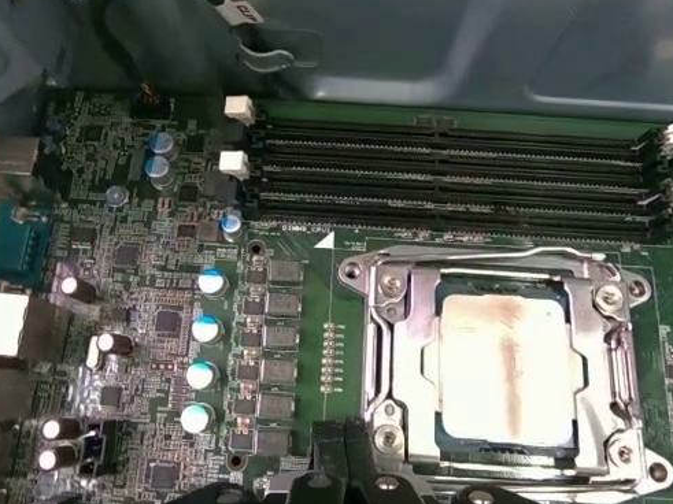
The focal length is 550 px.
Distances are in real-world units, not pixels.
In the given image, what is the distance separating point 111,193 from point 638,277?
0.586 feet

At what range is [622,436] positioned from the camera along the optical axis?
166mm

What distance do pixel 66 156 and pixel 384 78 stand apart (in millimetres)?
115

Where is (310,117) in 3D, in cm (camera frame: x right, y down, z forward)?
(-0.9, -4.8, 19.3)

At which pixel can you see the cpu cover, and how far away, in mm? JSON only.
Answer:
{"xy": [394, 307], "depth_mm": 174}

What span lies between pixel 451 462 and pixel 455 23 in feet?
0.423

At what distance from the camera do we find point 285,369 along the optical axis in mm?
165

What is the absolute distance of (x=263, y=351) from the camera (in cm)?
17.1

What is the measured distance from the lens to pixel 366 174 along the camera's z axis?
18.7 centimetres

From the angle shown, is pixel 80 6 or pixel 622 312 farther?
pixel 622 312

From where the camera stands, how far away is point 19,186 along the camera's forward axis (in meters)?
0.166

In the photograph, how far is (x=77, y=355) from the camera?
0.168 metres

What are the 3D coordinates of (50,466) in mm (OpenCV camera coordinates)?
(-80, 60, 149)

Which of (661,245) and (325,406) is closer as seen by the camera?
(325,406)

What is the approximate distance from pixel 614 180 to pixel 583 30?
0.056 m

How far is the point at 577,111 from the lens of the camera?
7.73 inches

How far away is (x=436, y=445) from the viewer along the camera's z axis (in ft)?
0.540

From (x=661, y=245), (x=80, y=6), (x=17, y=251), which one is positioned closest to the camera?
(x=80, y=6)
